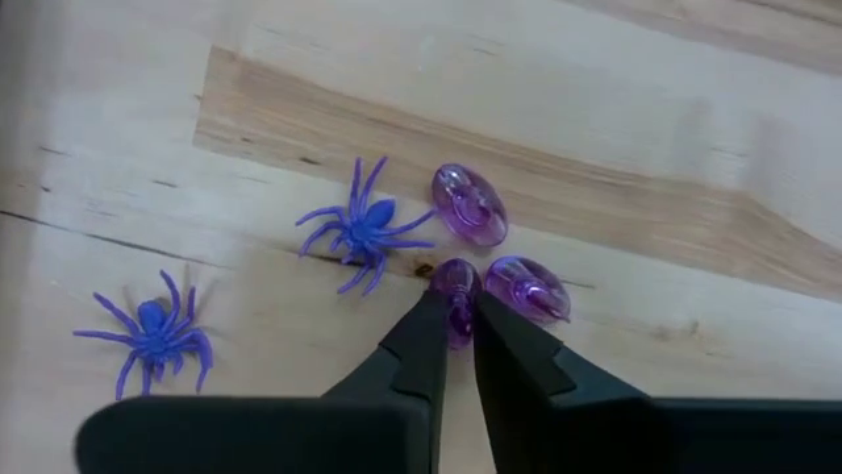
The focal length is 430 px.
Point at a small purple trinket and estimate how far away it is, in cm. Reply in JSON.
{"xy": [469, 204], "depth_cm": 10.5}
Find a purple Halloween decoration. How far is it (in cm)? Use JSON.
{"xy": [162, 337], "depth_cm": 10.8}
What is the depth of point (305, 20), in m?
0.10
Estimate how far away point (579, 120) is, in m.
0.11
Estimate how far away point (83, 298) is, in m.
0.11
